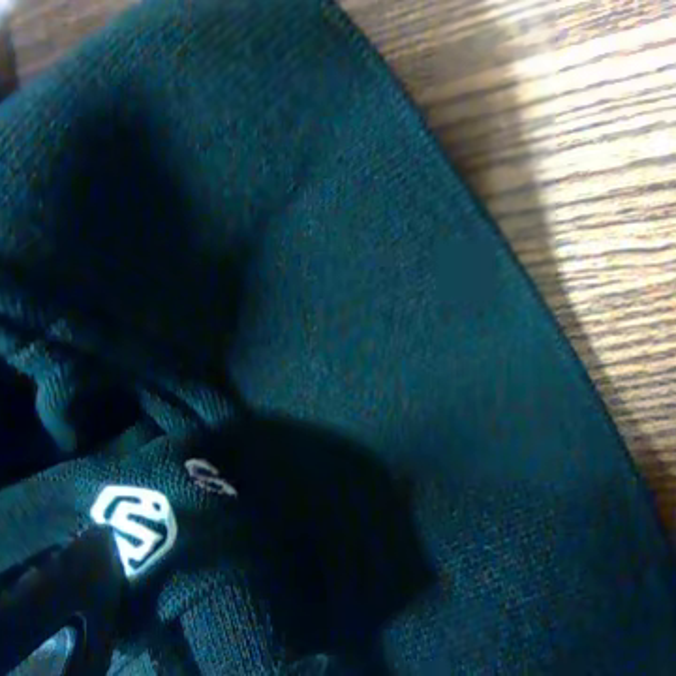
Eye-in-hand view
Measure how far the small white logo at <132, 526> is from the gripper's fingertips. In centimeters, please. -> Something like 4.8 centimeters.
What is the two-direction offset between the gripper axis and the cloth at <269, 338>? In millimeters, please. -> Move the gripper 28 millimeters left and 27 millimeters up.
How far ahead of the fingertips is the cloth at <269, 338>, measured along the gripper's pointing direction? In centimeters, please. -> 2.4 centimeters more.
